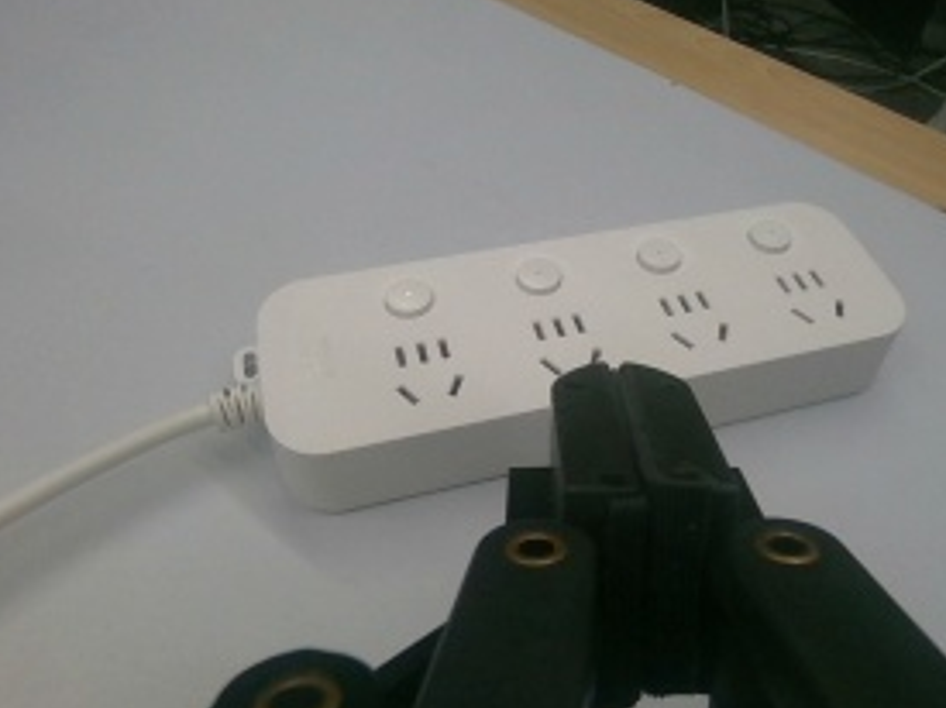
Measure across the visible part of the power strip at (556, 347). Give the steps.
Actual size ≈ 20.4 cm
Edges: (266, 406), (890, 281)
Apparent size = sqrt((890 - 266)^2 + (406 - 281)^2) = 636 px
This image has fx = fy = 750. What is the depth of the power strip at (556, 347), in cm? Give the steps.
Depth = focal length * actual size / apparent size = 750 * 20.4 / 636 = 24.1 cm
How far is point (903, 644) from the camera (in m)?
0.057
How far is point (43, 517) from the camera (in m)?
0.214
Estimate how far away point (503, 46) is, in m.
0.402
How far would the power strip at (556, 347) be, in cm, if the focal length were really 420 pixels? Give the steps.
Depth = focal length * actual size / apparent size = 420 * 20.4 / 636 = 13.5 cm
